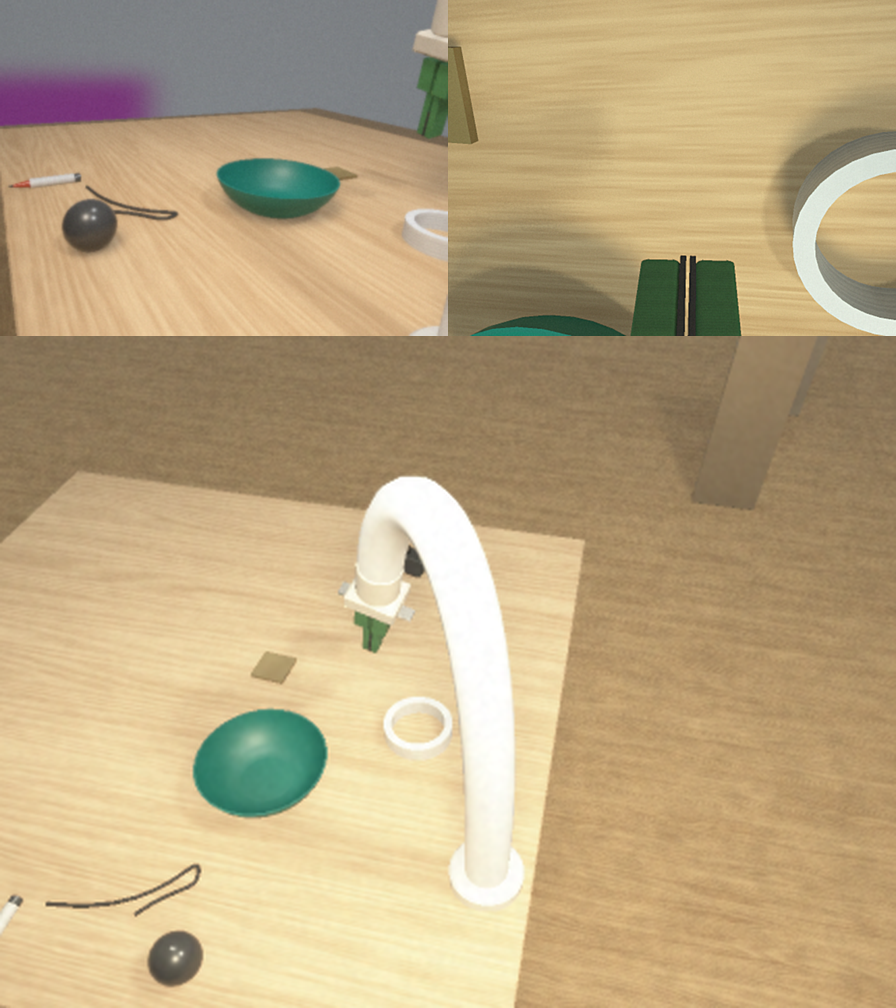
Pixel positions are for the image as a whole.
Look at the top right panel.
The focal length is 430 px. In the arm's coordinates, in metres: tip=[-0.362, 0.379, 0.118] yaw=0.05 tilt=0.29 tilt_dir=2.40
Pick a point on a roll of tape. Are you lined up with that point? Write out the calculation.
Roll of tape: pixel (845, 291)
Spot straight below the gripper: (740, 139)
Error right in the picture ≈ 0.058 m
Error up in the picture ≈ -0.069 m
Picture right, in the arm's axes = (cos(yaw), sin(yaw)) = (cos(0.05), sin(0.05)) = (0.999, 0.050)
Picture up, in the arm's axes = (-sin(yaw), cos(yaw)) = (-0.050, 0.999)
Move = error right × picture right + error up × picture up = 0.058 × (0.999, 0.050) + (-0.069) × (-0.050, 0.999) = (0.061, -0.066) m
Target = tip + move = (-0.362, 0.379) + (0.061, -0.066) = (-0.301, 0.313) m
Length of the move = √(0.061² + (-0.066)²) = 0.090 m
Lined up (within 0.02 m)? 0.090 ≥ 0.02, so no
